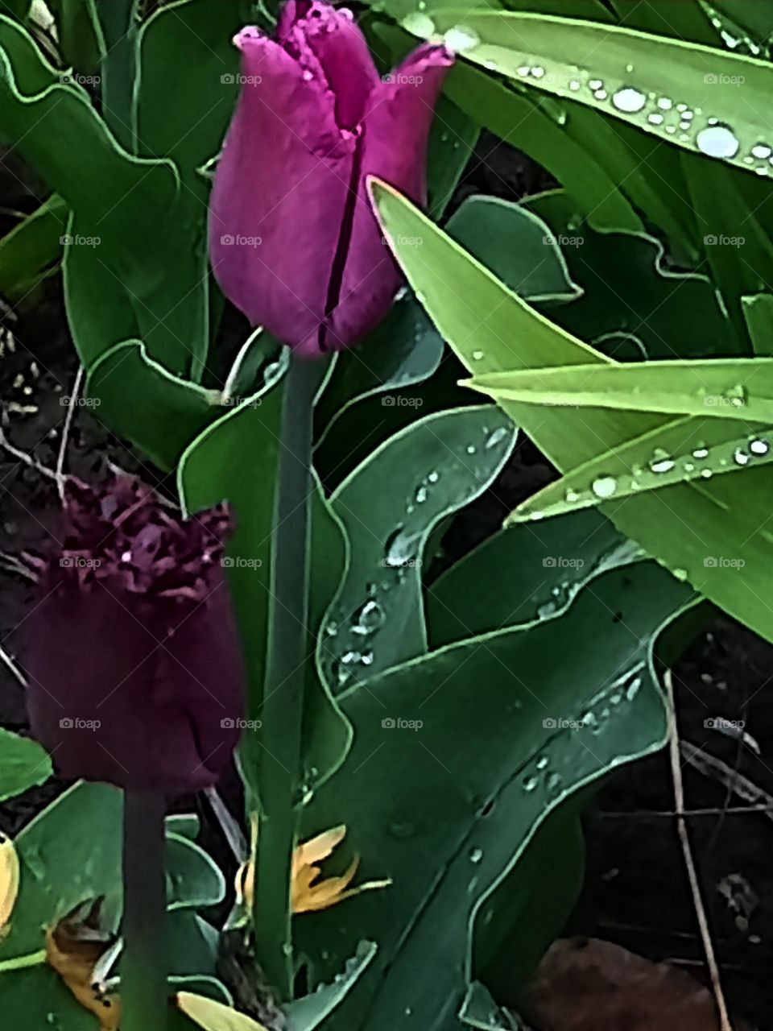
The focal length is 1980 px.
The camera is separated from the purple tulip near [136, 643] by 34.6 cm.
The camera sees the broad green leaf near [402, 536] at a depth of 48.9 cm.
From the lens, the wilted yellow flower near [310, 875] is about 45.9 cm away.
